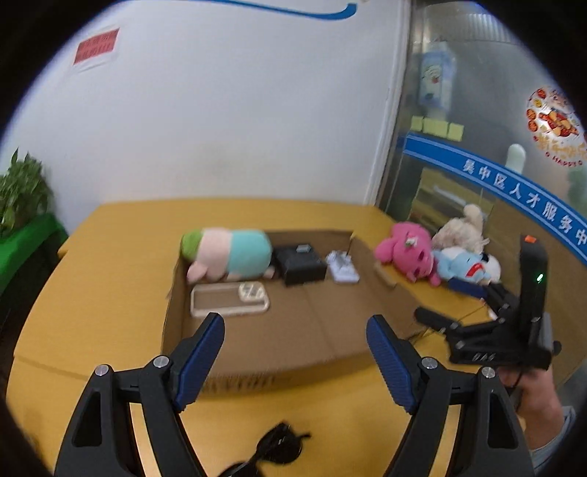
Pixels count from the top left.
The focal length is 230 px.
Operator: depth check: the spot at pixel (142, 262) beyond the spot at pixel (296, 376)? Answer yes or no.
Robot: yes
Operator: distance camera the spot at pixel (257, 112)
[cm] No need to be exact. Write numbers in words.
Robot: seventy-six centimetres
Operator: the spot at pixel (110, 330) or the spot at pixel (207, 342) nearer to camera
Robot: the spot at pixel (207, 342)
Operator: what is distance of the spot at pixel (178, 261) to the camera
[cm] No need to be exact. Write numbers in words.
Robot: thirty-eight centimetres
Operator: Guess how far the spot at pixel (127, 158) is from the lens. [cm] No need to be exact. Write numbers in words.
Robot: sixty-seven centimetres
